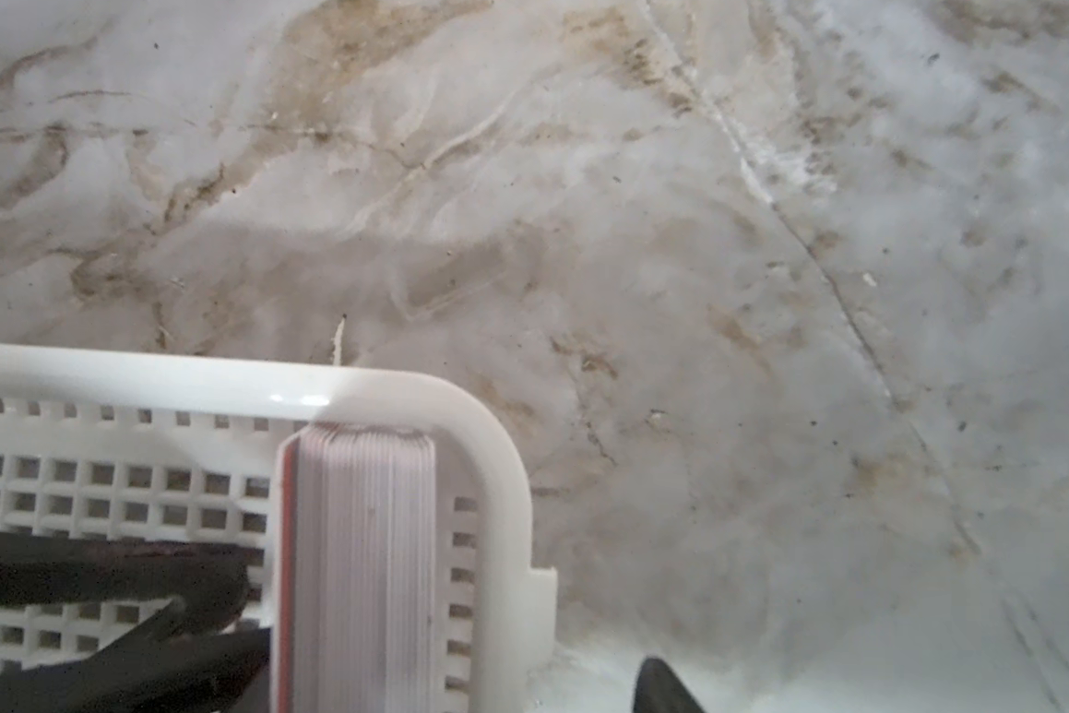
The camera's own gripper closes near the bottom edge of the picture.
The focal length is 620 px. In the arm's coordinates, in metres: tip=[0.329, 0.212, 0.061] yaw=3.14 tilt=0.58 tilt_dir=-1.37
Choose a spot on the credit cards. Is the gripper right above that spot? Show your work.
Credit cards: at (361, 636)
Going straight down, the gripper lands at: (458, 698)
Gap right in the picture ~ -0.010 m
Gap up in the picture ~ 0.014 m
Picture right, in the arm's axes = (cos(yaw), sin(yaw)) = (cos(3.14), sin(3.14)) = (-1.000, 0.002)
Picture up, in the arm's axes = (-sin(yaw), cos(yaw)) = (-0.002, -1.000)
Move = gap right * picture right + gap up * picture up = -0.010 * (-1.000, 0.002) + 0.014 * (-0.002, -1.000) = (0.010, -0.014) m
Target = tip + move = (0.329, 0.212) + (0.010, -0.014) = (0.339, 0.198) m
Distance to move = sqrt(0.010**2 + (-0.014)**2) = 0.017 m
Lined up (within 0.02 m)? 0.017 < 0.02, so yes
